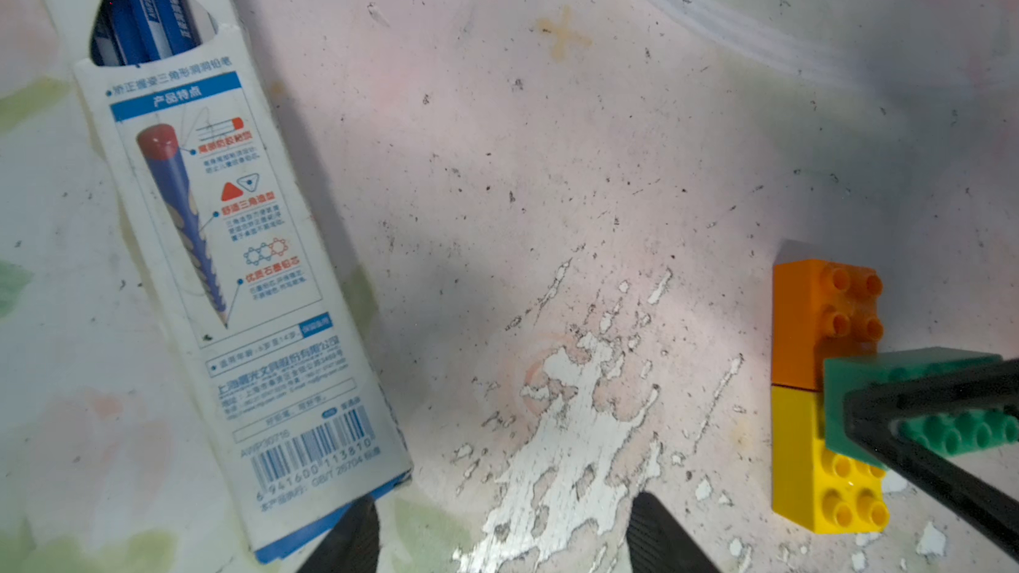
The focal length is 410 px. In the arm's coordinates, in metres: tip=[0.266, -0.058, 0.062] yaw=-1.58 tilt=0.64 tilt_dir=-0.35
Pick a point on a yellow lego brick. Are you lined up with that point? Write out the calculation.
Yellow lego brick: at (827, 489)
Spot straight below the gripper: (468, 436)
Error right in the picture ≈ 0.133 m
Error up in the picture ≈ -0.021 m
Picture right, in the arm's axes = (cos(yaw), sin(yaw)) = (cos(-1.58), sin(-1.58)) = (-0.009, -1.000)
Picture up, in the arm's axes = (-sin(yaw), cos(yaw)) = (1.000, -0.009)
Move = error right · picture right + error up · picture up = 0.133 · (-0.009, -1.000) + (-0.021) · (1.000, -0.009) = (-0.022, -0.133) m
Target = tip + move = (0.266, -0.058) + (-0.022, -0.133) = (0.244, -0.191) m
Length of the move = √((-0.022)² + (-0.133)²) = 0.135 m
Lined up (within 0.02 m)? 0.135 ≥ 0.02, so no
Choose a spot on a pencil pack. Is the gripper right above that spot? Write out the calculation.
Pencil pack: at (306, 441)
Spot straight below the gripper: (468, 436)
Error right in the picture ≈ -0.050 m
Error up in the picture ≈ 0.006 m
Picture right, in the arm's axes = (cos(yaw), sin(yaw)) = (cos(-1.58), sin(-1.58)) = (-0.009, -1.000)
Picture up, in the arm's axes = (-sin(yaw), cos(yaw)) = (1.000, -0.009)
Move = error right · picture right + error up · picture up = -0.050 · (-0.009, -1.000) + 0.006 · (1.000, -0.009) = (0.006, 0.050) m
Target = tip + move = (0.266, -0.058) + (0.006, 0.050) = (0.272, -0.008) m
Length of the move = √(0.006² + 0.050²) = 0.050 m
Lined up (within 0.02 m)? 0.050 ≥ 0.02, so no
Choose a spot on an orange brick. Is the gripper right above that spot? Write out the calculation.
Orange brick: at (827, 323)
Spot straight below the gripper: (468, 436)
Error right in the picture ≈ 0.134 m
Error up in the picture ≈ 0.037 m
Picture right, in the arm's axes = (cos(yaw), sin(yaw)) = (cos(-1.58), sin(-1.58)) = (-0.009, -1.000)
Picture up, in the arm's axes = (-sin(yaw), cos(yaw)) = (1.000, -0.009)
Move = error right · picture right + error up · picture up = 0.134 · (-0.009, -1.000) + 0.037 · (1.000, -0.009) = (0.036, -0.134) m
Target = tip + move = (0.266, -0.058) + (0.036, -0.134) = (0.302, -0.192) m
Length of the move = √(0.036² + (-0.134)²) = 0.139 m
Lined up (within 0.02 m)? 0.139 ≥ 0.02, so no
